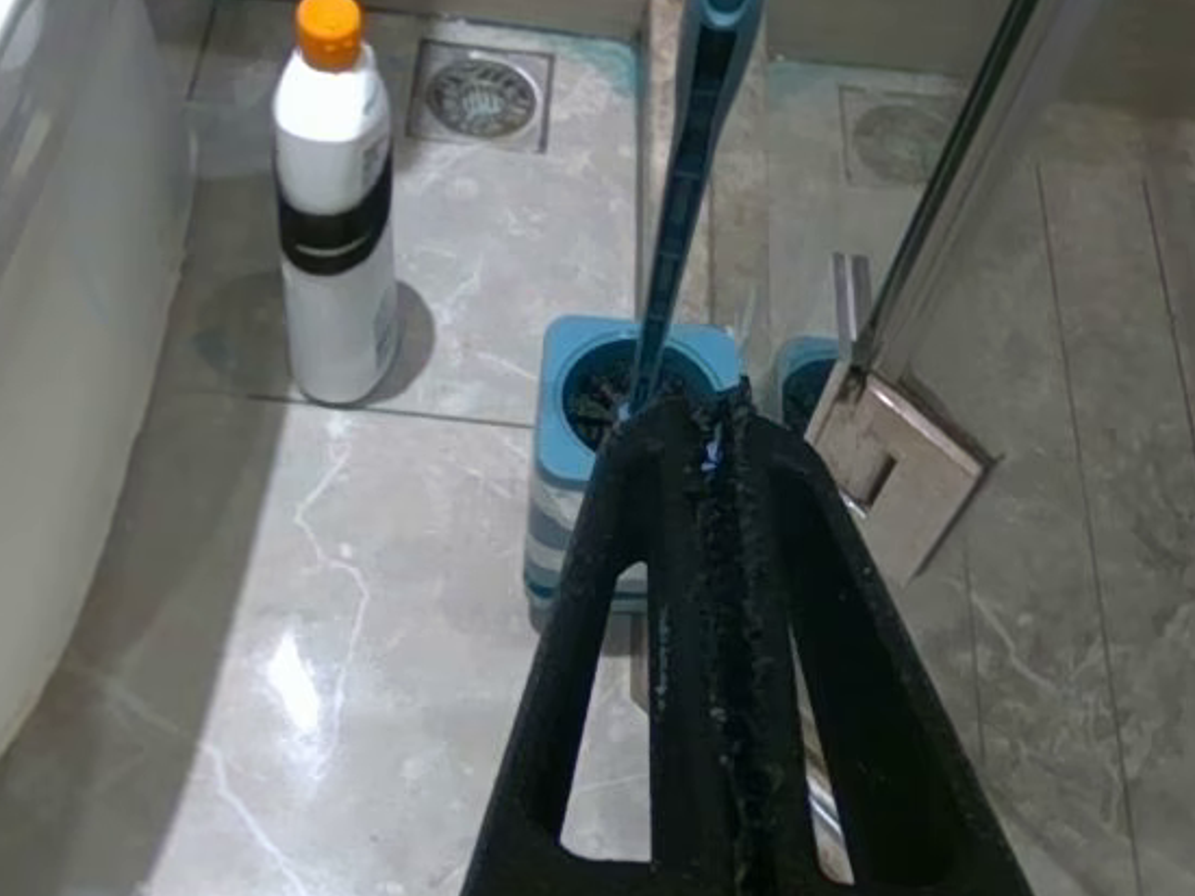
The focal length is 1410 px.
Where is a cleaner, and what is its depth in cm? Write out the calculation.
Pixel: (333, 198)
Opposite edges: (277, 196), (392, 194)
Size in pixels = sqrt((392 - 277)^2 + (196 - 194)^2) = 115 px
True size ≈ 6.2 cm
Distance = focal length * true size / size in pixels = 1410 * 6.2 / 115 = 76.0 cm
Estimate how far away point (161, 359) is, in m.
0.87
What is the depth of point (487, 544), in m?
0.84
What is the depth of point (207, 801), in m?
0.74
